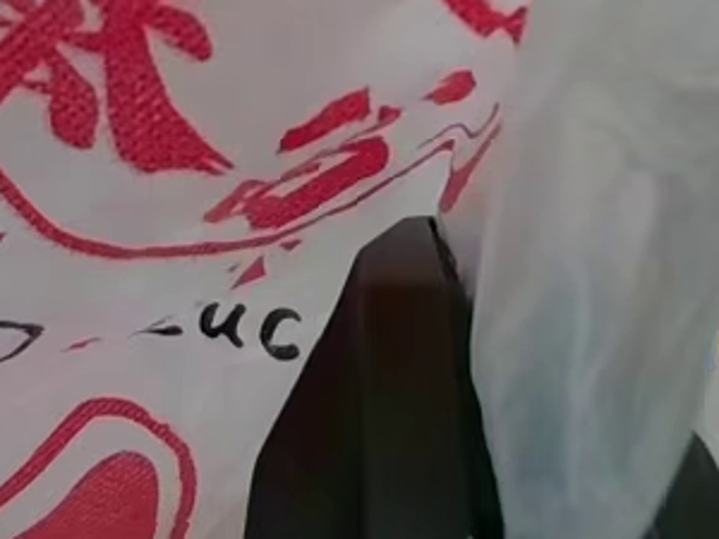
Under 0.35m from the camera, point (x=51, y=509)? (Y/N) Y
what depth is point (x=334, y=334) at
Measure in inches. 2.8in
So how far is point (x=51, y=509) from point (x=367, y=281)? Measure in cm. 9.8cm
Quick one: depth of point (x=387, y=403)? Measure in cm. 6.4cm
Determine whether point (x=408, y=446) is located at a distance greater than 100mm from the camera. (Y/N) N
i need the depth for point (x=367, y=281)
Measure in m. 0.072m
